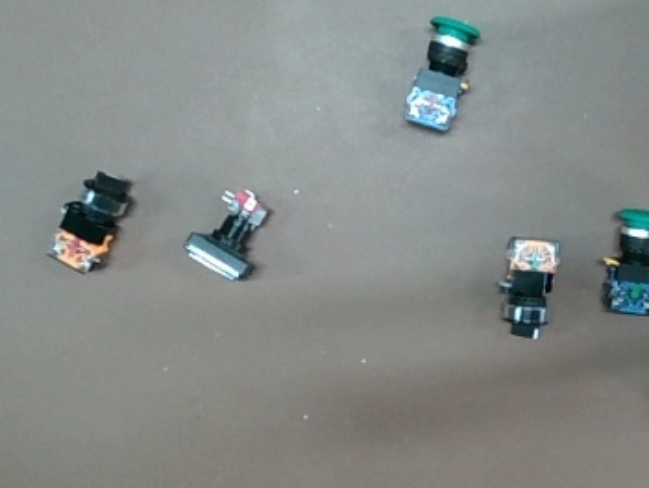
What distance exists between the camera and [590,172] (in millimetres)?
537

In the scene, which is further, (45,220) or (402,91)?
(45,220)

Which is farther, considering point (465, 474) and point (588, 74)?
point (465, 474)

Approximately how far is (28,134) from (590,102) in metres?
0.439

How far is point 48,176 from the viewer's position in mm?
596

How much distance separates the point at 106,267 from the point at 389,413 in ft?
0.846

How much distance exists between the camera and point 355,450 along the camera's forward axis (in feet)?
1.915

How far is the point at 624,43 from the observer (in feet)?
1.725

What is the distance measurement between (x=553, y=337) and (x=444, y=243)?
11.5 centimetres

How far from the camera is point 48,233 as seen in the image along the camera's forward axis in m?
0.601

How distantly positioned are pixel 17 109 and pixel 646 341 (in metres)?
0.530

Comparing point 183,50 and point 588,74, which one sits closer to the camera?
point 588,74

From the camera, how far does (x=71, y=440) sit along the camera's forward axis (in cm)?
61.6

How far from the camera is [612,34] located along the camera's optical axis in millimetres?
527

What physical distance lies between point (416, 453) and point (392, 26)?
0.339 meters

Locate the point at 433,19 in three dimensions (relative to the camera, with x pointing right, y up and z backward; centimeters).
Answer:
(8.0, 16.2, -52.2)

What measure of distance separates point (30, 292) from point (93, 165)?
0.119 meters

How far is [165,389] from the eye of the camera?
1.970 feet

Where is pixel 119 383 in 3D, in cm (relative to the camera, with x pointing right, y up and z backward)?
(-16.9, -11.6, -60.5)

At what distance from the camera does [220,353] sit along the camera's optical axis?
591 millimetres

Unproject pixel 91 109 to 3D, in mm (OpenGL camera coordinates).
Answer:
(-180, 104, -586)
